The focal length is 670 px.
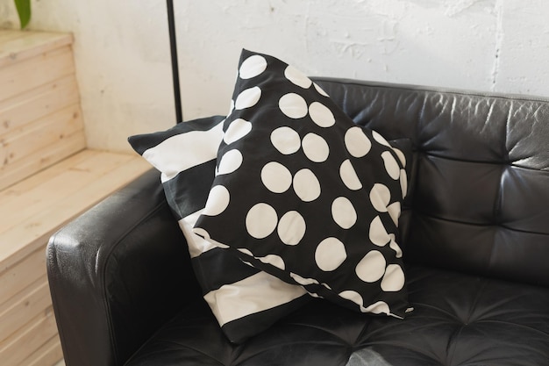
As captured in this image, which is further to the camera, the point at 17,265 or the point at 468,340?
the point at 17,265

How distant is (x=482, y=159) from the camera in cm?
153

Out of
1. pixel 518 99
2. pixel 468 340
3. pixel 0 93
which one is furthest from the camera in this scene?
pixel 0 93

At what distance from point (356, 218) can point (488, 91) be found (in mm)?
526

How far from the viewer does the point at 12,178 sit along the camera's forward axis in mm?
2061

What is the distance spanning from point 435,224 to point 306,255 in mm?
431

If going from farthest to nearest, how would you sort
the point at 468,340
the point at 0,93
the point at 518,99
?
the point at 0,93, the point at 518,99, the point at 468,340

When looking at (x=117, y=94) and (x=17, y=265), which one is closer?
(x=17, y=265)

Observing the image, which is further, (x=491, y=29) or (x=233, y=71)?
(x=233, y=71)

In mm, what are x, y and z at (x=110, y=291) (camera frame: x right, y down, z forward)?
(-314, 207, 1274)

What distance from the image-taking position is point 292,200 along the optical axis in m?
1.31

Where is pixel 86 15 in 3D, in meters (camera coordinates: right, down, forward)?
(-0.60, -0.53, 2.13)

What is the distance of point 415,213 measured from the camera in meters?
1.62

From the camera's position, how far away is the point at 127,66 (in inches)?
85.1

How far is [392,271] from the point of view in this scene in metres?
1.40

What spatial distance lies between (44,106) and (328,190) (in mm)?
1170

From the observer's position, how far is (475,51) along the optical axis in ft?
5.67

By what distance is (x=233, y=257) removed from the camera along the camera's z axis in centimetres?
138

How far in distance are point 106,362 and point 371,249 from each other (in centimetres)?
57

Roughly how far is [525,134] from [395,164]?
296mm

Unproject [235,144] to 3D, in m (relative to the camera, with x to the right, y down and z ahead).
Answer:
(-0.08, -0.08, 1.34)

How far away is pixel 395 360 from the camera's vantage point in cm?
124

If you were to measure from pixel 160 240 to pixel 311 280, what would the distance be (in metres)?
0.33
